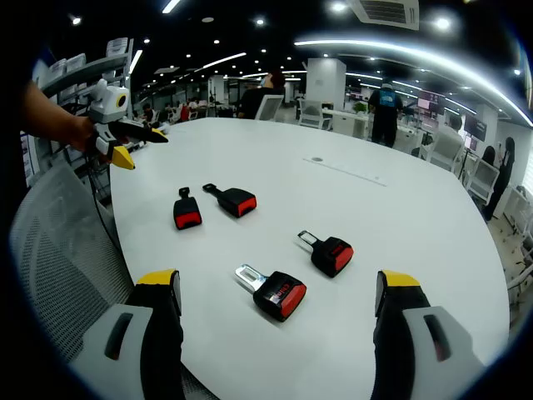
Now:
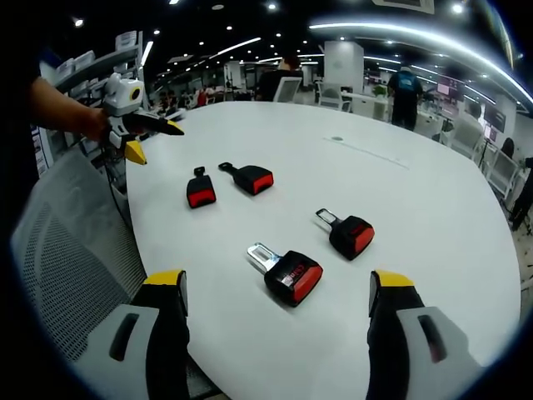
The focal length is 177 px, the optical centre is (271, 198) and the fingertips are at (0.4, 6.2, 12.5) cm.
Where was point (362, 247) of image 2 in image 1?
[342, 266]
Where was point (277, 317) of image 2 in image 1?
[266, 332]
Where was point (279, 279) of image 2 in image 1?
[267, 297]
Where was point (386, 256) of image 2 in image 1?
[365, 273]
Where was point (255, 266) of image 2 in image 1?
[243, 286]
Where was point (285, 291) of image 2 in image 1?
[273, 308]
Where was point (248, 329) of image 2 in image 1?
[240, 343]
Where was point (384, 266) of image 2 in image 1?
[363, 282]
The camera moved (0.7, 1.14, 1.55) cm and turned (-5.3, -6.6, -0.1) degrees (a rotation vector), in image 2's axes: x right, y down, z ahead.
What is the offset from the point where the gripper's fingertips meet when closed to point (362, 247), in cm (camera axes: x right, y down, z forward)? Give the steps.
In image 1: (342, 266)
Lens distortion: too large to triangulate
Depth by eye ≈ 19.0 cm
Right of the camera ≈ 11.2 cm
Down from the camera ≈ 6.1 cm
Offset = (right, down, depth) − fingertips = (11.2, 6.1, 19.0) − (0.4, 6.2, 12.5) = (10.8, -0.1, 6.5) cm
Is that point where the fingertips would close? no
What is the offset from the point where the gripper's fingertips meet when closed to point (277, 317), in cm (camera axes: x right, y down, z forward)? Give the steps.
In image 1: (266, 332)
Lens distortion: too large to triangulate
Depth by eye ≈ 14.6 cm
Right of the camera ≈ 0.6 cm
Down from the camera ≈ 11.9 cm
Offset = (right, down, depth) − fingertips = (0.6, 11.9, 14.6) − (0.4, 6.2, 12.5) = (0.2, 5.7, 2.1) cm
Is that point where the fingertips would close? no
